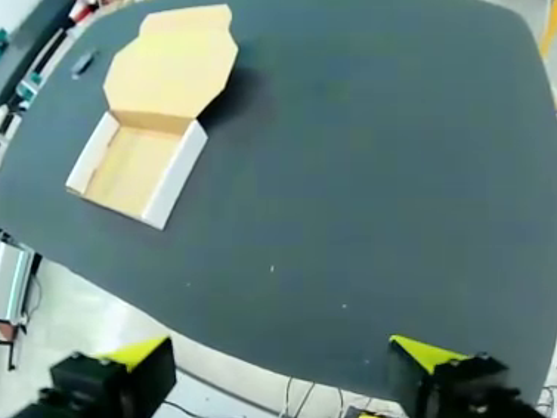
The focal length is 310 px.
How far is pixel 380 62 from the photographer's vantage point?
15.62 inches

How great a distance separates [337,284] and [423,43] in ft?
1.27

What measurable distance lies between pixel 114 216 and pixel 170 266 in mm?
134

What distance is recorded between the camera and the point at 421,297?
28.1 cm

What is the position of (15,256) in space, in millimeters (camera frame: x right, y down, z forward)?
(-1465, 242, 1247)

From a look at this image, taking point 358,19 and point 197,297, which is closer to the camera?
point 197,297

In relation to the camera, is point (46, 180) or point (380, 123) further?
point (46, 180)

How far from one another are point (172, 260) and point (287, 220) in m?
0.15

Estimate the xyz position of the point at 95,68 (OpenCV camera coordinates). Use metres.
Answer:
(-0.439, -0.344, 0.596)

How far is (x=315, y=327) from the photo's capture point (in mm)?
296

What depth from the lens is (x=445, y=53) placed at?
14.99 inches

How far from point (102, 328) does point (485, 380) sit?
1.50 metres

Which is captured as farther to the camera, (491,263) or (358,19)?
(358,19)

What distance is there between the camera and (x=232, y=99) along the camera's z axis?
43.0 centimetres

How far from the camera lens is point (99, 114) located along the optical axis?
51.2cm

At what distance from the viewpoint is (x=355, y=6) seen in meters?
0.46

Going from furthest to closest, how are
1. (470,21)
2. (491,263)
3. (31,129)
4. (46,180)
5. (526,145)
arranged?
(31,129), (46,180), (470,21), (526,145), (491,263)

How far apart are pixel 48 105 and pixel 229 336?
29.45 inches

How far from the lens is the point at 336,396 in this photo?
33.43 inches

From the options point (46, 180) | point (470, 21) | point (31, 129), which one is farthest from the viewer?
point (31, 129)

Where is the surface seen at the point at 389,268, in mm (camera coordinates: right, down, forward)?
(114, 60, 300)

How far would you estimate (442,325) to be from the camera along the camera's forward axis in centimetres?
26.5

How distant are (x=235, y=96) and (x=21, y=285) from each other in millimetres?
1755
